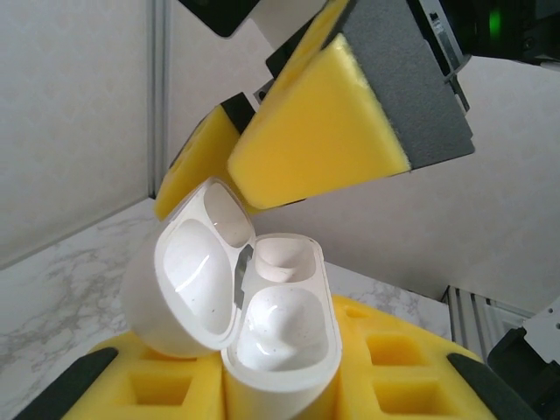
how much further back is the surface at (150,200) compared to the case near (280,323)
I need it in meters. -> 0.759
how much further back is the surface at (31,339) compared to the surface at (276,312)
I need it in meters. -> 0.375
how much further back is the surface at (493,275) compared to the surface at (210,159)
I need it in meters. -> 0.524
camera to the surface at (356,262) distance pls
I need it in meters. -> 0.769
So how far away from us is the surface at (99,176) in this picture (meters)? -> 0.712
